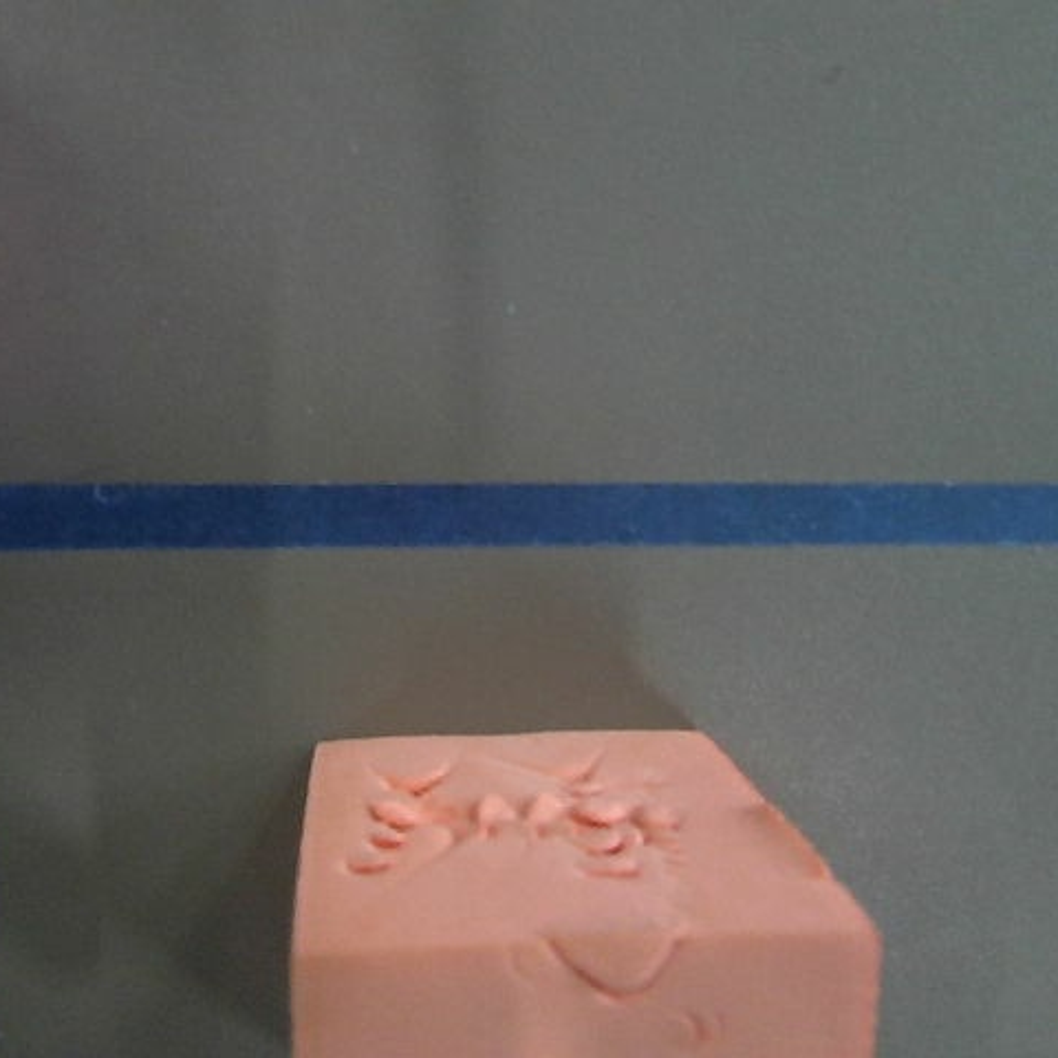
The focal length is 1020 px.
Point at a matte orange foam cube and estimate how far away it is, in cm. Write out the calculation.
Position in the image: (560, 893)
Endpoints: (298, 894), (849, 894)
Size in pixels = 849 - 298 = 551 px
Real size: about 6.1 cm
Distance = focal length * real size / size in pixels = 1020 * 6.1 / 551 = 11.3 cm
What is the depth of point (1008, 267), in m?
0.157
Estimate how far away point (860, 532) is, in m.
0.163
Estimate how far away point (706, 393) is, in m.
0.157
